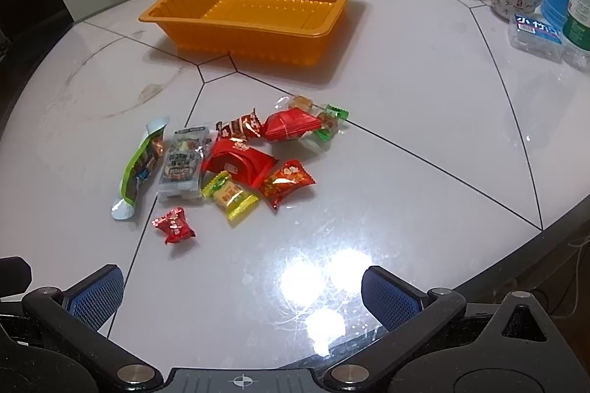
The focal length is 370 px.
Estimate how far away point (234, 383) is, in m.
0.056
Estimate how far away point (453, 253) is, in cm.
26.7
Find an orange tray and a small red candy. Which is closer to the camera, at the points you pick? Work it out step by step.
Orange tray: pixel (277, 9), depth ≈ 52.4 cm
Small red candy: pixel (290, 176), depth ≈ 31.9 cm
Depths: 31.9 < 52.4
Answer: small red candy
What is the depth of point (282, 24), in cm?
49.6
